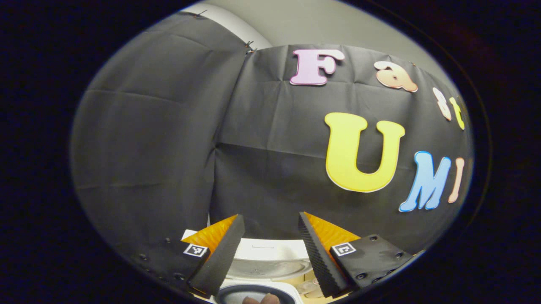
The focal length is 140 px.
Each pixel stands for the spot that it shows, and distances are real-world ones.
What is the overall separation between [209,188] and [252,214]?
0.28 metres

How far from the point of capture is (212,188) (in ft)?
2.23

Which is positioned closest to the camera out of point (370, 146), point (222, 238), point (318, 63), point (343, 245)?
point (343, 245)

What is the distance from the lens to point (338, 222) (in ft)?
1.50

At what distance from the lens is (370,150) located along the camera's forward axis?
0.43 meters

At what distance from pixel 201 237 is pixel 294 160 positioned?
1.596 feet

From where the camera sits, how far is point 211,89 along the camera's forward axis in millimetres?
607

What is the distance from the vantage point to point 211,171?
26.61 inches

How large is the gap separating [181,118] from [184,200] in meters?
0.44

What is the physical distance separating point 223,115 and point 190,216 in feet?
2.18

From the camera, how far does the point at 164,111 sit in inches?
16.01

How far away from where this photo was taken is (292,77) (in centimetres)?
62.2

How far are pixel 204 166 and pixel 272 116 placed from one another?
0.45m

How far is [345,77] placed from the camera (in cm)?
50.4

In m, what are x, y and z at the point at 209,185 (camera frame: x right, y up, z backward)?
(-0.343, -0.191, -0.661)

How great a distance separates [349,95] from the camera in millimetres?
489

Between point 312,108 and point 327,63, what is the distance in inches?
14.50

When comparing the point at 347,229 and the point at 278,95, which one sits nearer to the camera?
the point at 347,229

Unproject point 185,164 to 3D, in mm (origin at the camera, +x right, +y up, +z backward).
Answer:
(-401, -54, -532)

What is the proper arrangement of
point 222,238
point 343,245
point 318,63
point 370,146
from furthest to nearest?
point 318,63 > point 370,146 > point 222,238 > point 343,245

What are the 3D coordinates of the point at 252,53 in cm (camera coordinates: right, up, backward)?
(-15.6, 92.0, -78.9)

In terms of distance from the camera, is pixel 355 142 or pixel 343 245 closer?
pixel 343 245

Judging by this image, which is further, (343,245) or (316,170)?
(316,170)
